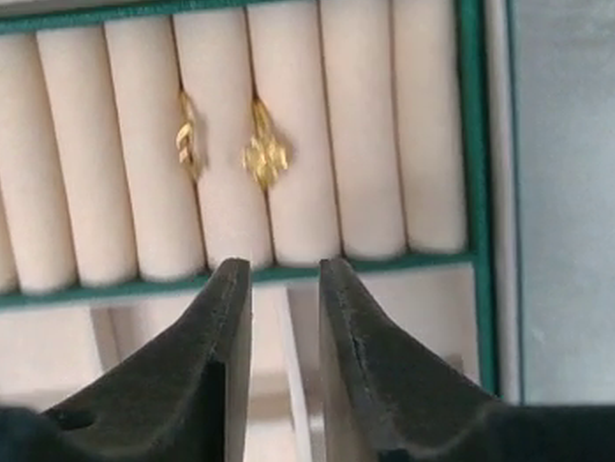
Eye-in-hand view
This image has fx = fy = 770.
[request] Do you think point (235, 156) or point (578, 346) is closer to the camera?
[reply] Looks like point (235, 156).
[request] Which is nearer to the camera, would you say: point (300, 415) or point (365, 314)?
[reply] I'd say point (365, 314).
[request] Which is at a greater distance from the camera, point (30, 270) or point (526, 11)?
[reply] It's point (526, 11).
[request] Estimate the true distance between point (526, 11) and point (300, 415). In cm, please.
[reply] About 13.0 cm, straight-line.
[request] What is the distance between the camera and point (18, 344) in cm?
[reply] Point (18, 344) sits about 20.6 cm away.
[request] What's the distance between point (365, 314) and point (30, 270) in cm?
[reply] Best guess: 10.7 cm.
